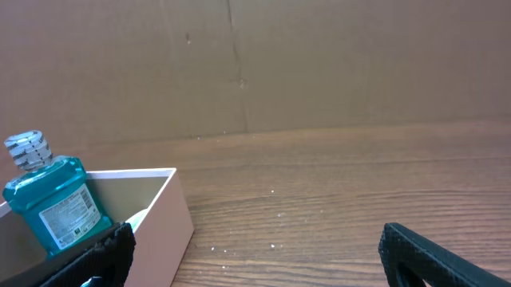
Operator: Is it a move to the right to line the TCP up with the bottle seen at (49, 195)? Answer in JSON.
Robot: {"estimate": false}
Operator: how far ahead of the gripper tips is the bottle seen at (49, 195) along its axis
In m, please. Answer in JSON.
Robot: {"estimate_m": 0.157}
